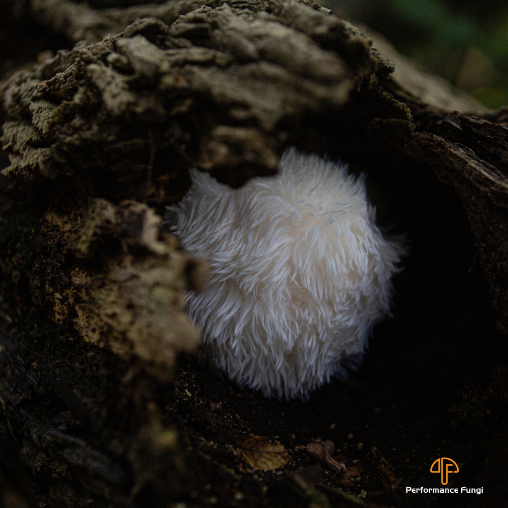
For this image, determine the depth of the point at (108, 94). Use mm. A rough figure will do. Answer in JSON.
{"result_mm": 237}
How far is the point at (86, 381) from me, looking through this camera in mm? A rough figure will do. Answer in JSON.
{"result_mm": 258}
So how far away from us is the lion's mane mushroom @ (286, 272) in this picture in mm? A rough figure will do. Answer in JSON.
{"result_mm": 299}
Which object lies further away from the lens, the dry brown leaf @ (263, 453) or the point at (389, 136)? Answer in JSON.
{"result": "point at (389, 136)"}
